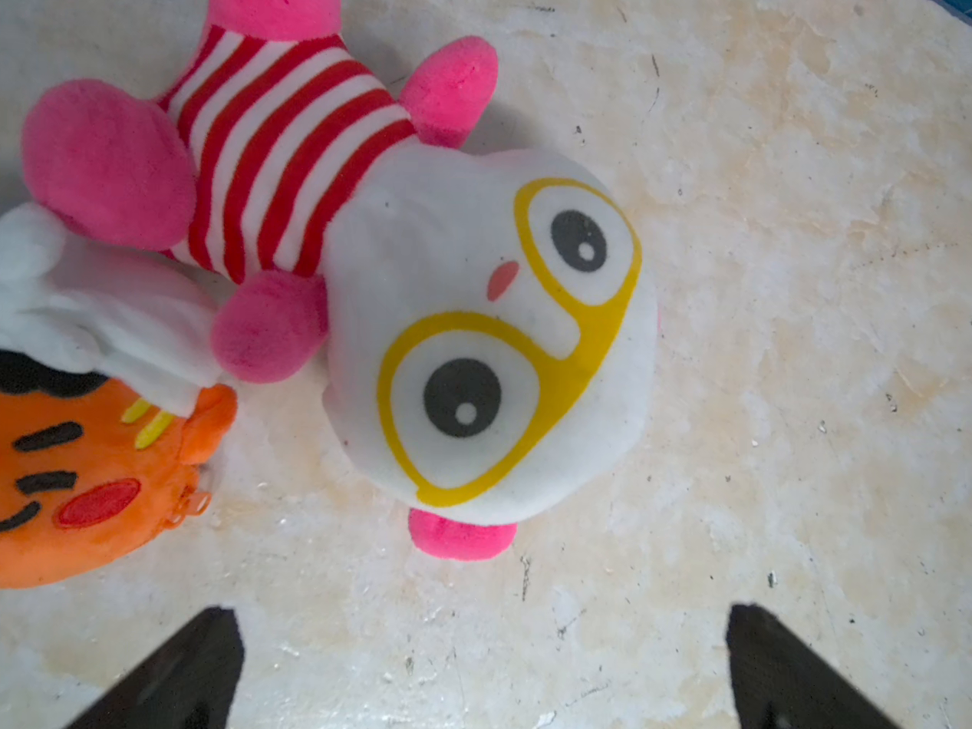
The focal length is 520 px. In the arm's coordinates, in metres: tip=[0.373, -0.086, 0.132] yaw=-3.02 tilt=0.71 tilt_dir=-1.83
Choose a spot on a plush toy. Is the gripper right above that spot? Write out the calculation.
Plush toy: at (467, 272)
Where the gripper would land: (415, 546)
Offset right in the image ≈ 0.003 m
Offset up in the image ≈ 0.075 m
Image right, in the arm's axes = (cos(yaw), sin(yaw)) = (cos(-3.02), sin(-3.02)) = (-0.993, -0.121)
Image up, in the arm's axes = (-sin(yaw), cos(yaw)) = (0.121, -0.993)
Move = offset right × image right + offset up × image up = 0.003 × (-0.993, -0.121) + 0.075 × (0.121, -0.993) = (0.006, -0.075) m
Goal = tip + move = (0.373, -0.086) + (0.006, -0.075) = (0.379, -0.161) m
Distance to move = √(0.006² + (-0.075)²) = 0.075 m
Lined up (within 0.02 m)? 0.075 ≥ 0.02, so no
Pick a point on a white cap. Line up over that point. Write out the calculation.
White cap: at (58, 297)
Where the gripper would land: (415, 546)
Offset right in the image ≈ -0.096 m
Offset up in the image ≈ 0.066 m
Image right, in the arm's axes = (cos(yaw), sin(yaw)) = (cos(-3.02), sin(-3.02)) = (-0.993, -0.121)
Image up, in the arm's axes = (-sin(yaw), cos(yaw)) = (0.121, -0.993)
Move = offset right × image right + offset up × image up = -0.096 × (-0.993, -0.121) + 0.066 × (0.121, -0.993) = (0.103, -0.054) m
Goal = tip + move = (0.373, -0.086) + (0.103, -0.054) = (0.476, -0.140) m
Distance to move = √(0.103² + (-0.054)²) = 0.116 m
Lined up to begin with (within 0.02 m)? 0.116 ≥ 0.02, so no
